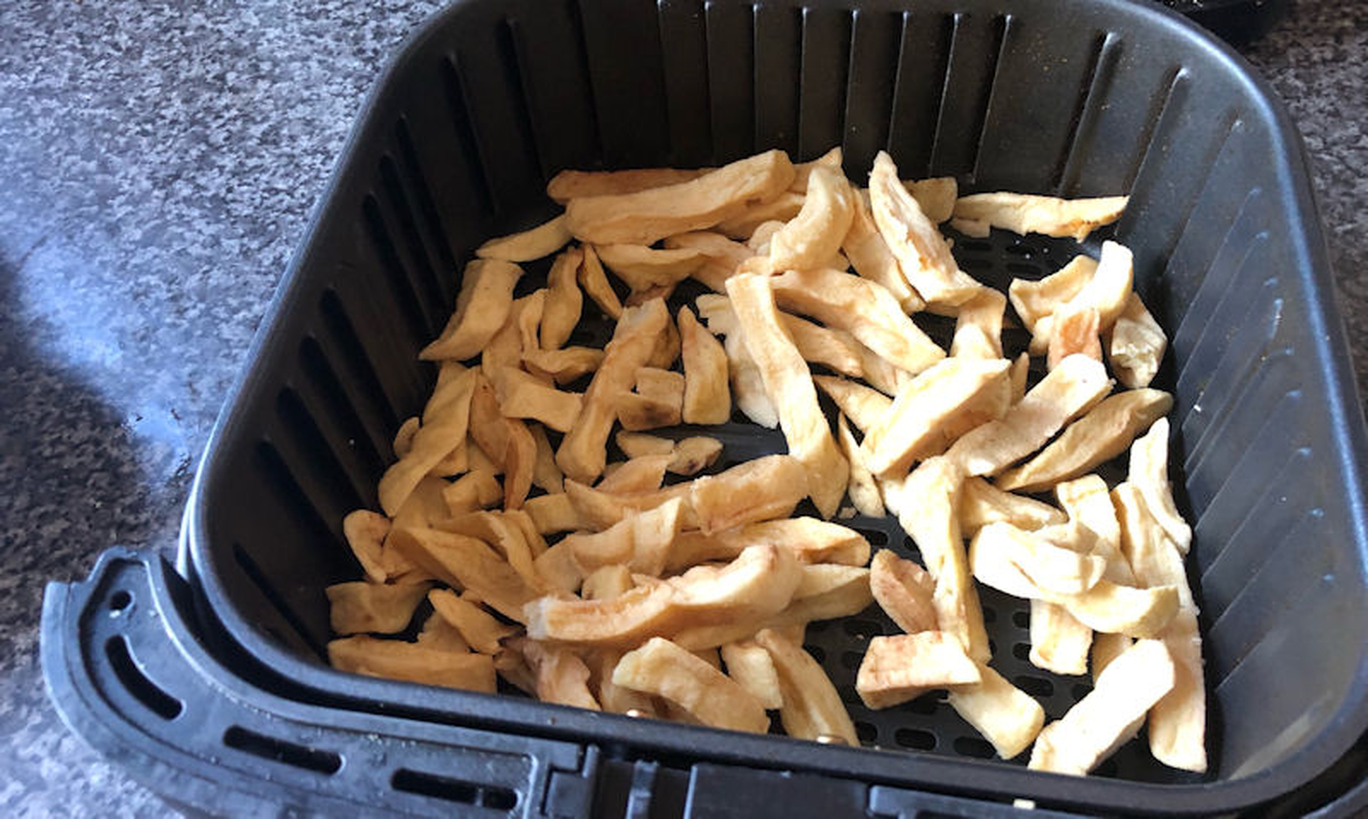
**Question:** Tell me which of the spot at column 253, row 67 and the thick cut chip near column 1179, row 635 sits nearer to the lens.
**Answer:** It looks like the thick cut chip near column 1179, row 635 is nearer.

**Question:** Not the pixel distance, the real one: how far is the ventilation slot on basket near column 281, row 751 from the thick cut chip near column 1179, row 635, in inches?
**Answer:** 8.6 inches or so.

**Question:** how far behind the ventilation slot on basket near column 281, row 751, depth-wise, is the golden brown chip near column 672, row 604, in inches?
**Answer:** It's 2.5 inches farther away.

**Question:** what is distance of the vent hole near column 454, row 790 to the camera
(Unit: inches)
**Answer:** 12.8 inches or so.

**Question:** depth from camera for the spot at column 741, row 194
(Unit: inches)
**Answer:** It's about 19.4 inches away.

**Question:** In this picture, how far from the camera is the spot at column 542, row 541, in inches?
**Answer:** The depth is 17.3 inches.

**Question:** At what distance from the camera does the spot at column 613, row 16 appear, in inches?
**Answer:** 19.2 inches.

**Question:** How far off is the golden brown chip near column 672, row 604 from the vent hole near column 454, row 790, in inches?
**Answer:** ~3.4 inches

